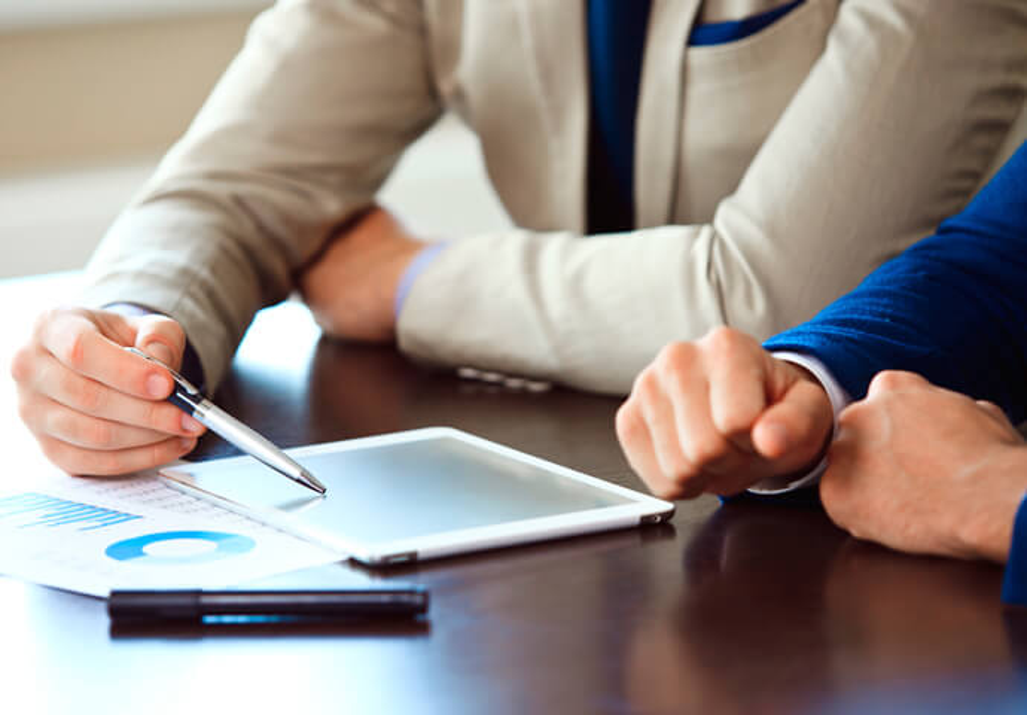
(1) How far is the silver pen seen at x=232, y=428 away from the white tablet seen at x=420, y=495? I need it in centimeters.
Solution: 11 cm
(2) Give an estimate of the overall length of the black pen seen at x=265, y=605. I need it in centimeters.
Solution: 13 cm
(3) In three-dimensional space, how far apart are the shirt cuff seen at x=835, y=408 and the black pen seen at x=265, y=605? I need it in centimeters.
Solution: 31 cm
(4) Next: the white tablet seen at x=420, y=495 or the black pen seen at x=265, y=605, which is closer to the camera?
Solution: the black pen
(5) Width of the shirt cuff seen at x=835, y=408 greater than 10 cm? Write 1 for yes and 0 for no.
Solution: 0
(6) Please, the length of the white tablet seen at x=420, y=495? I need it in centimeters.
Solution: 24 cm
